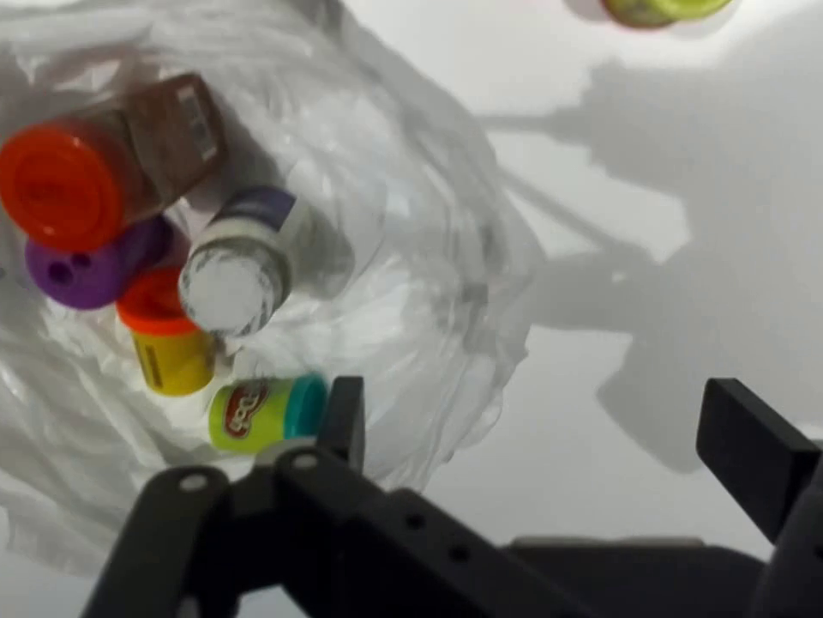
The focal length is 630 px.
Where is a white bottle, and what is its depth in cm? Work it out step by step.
Pixel: (239, 273)
Edges: (204, 229), (289, 293)
Apparent span = √((289 - 204)² + (293 - 229)²) = 106 px
Actual span ≈ 4.5 cm
Distance from the camera = focal length × actual span / apparent span = 630 × 4.5 / 106 = 26.7 cm
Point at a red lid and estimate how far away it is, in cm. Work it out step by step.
Pixel: (68, 178)
Edges: (22, 228), (114, 136)
Apparent span = √((114 - 22)² + (228 - 136)²) = 130 px
Actual span ≈ 4.6 cm
Distance from the camera = focal length × actual span / apparent span = 630 × 4.6 / 130 = 22.3 cm
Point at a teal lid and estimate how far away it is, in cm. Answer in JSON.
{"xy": [304, 415], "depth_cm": 34.1}
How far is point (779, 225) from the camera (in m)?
0.324
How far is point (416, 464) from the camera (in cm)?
35.6
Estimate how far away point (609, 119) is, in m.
0.302
